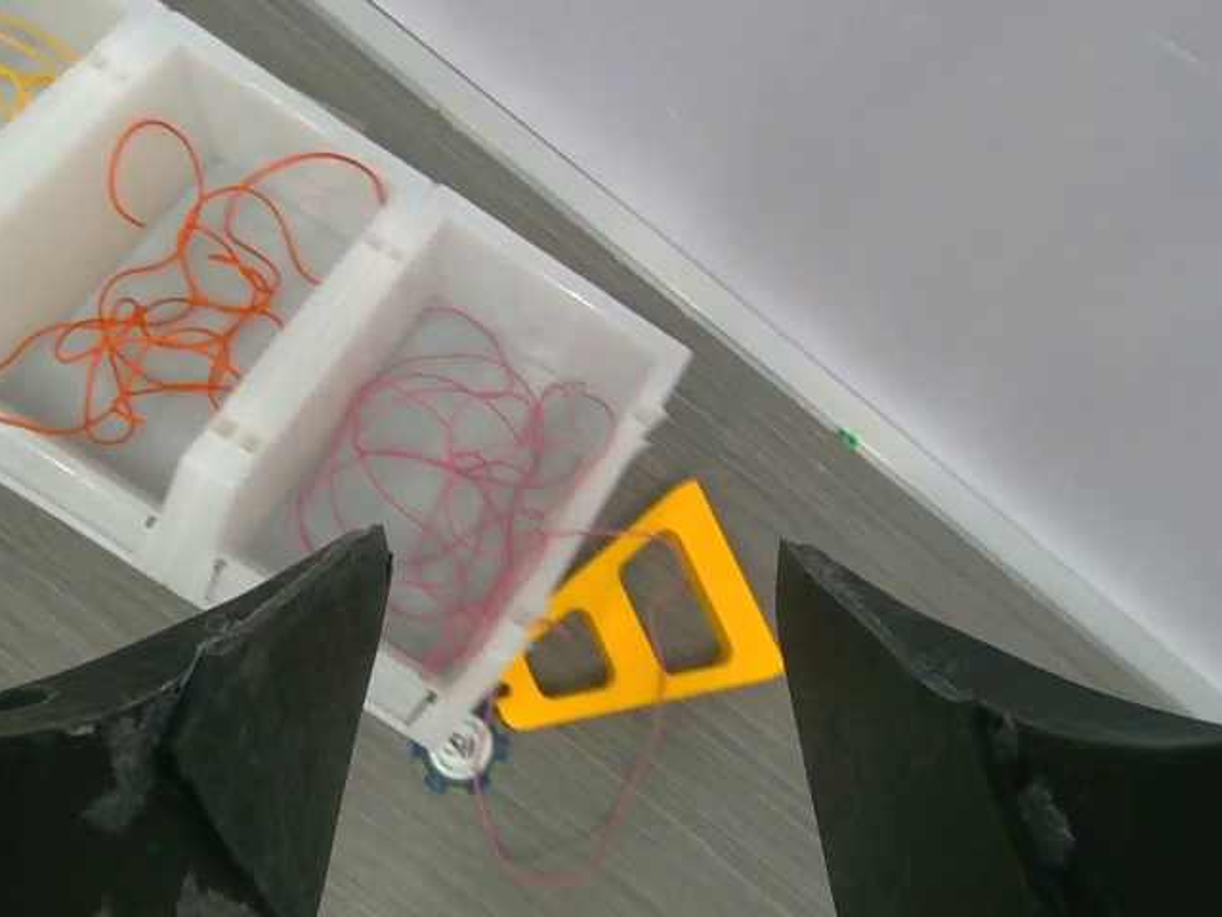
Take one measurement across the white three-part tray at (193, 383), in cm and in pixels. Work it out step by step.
Actual span ~ 18.3 cm
Edge pixels: (93, 539), (355, 133)
Apparent span = sqrt((355 - 93)**2 + (539 - 133)**2) = 483 px
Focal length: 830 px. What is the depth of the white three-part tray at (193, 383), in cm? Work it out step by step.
Depth = focal length * actual span / apparent span = 830 * 18.3 / 483 = 31.4 cm
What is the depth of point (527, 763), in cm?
35.2
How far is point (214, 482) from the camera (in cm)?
27.8
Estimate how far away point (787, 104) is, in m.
0.330
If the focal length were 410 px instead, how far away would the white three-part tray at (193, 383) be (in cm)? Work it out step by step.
Depth = focal length * actual span / apparent span = 410 * 18.3 / 483 = 15.5 cm
